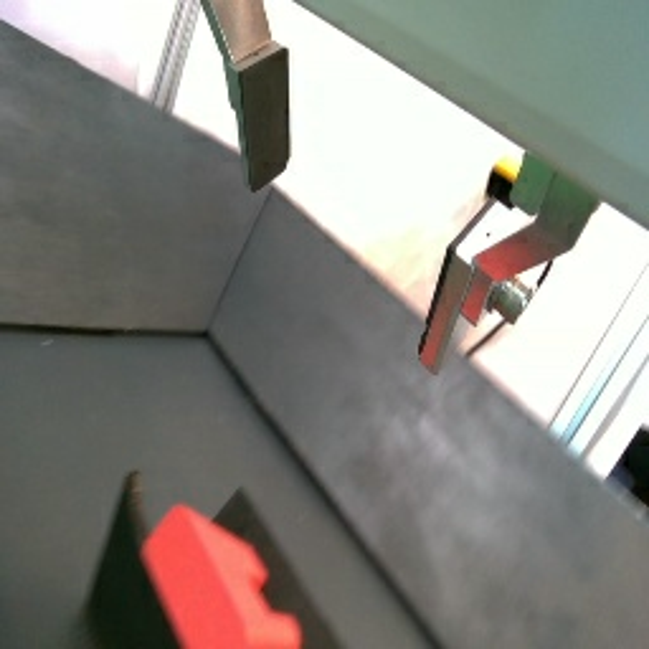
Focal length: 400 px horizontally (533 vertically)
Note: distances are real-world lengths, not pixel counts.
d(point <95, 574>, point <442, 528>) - 29 centimeters
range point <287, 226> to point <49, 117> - 30 centimeters
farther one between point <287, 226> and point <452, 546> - point <287, 226>
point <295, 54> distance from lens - 73 centimeters
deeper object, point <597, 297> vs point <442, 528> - point <597, 297>
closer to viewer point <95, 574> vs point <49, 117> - point <95, 574>
